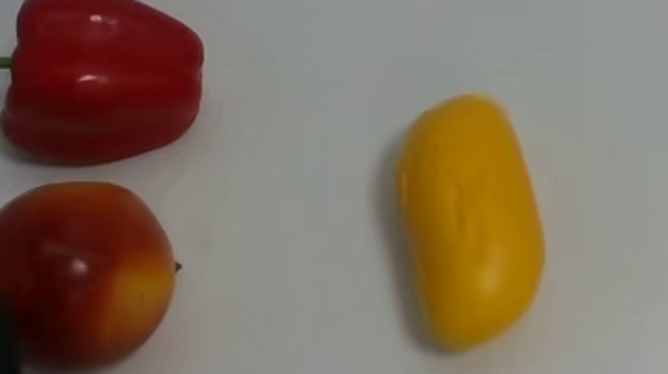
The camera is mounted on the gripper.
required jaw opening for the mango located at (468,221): 6.1 centimeters.
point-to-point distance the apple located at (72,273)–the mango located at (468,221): 15.7 centimeters.
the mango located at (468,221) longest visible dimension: 11.1 centimeters.
